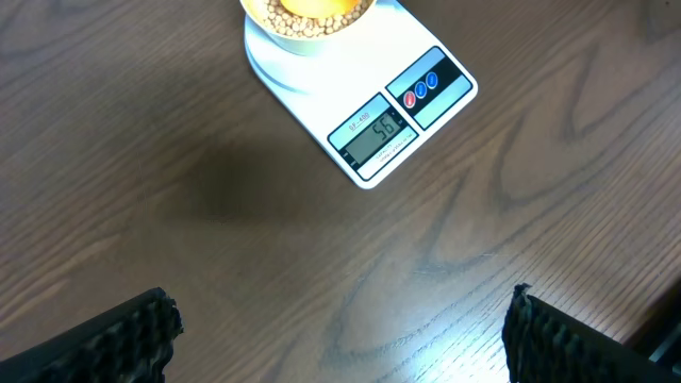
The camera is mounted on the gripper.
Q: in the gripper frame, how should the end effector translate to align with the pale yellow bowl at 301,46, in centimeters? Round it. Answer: left by 3; up by 6
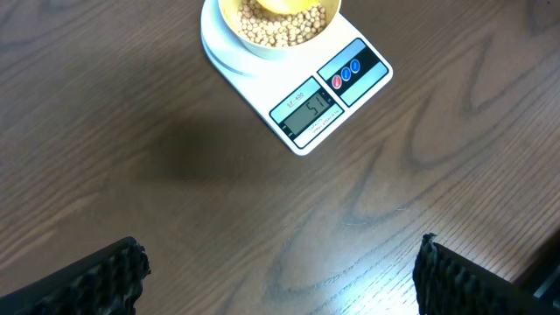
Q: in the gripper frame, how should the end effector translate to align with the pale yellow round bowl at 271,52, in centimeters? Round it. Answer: left by 1; up by 4
